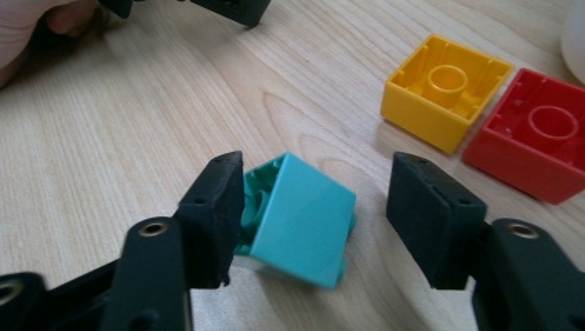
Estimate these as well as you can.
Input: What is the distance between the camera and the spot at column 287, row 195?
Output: 7.8 cm
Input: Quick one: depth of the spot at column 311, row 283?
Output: 7.6 cm
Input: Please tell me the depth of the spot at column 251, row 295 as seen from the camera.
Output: 10.0 cm
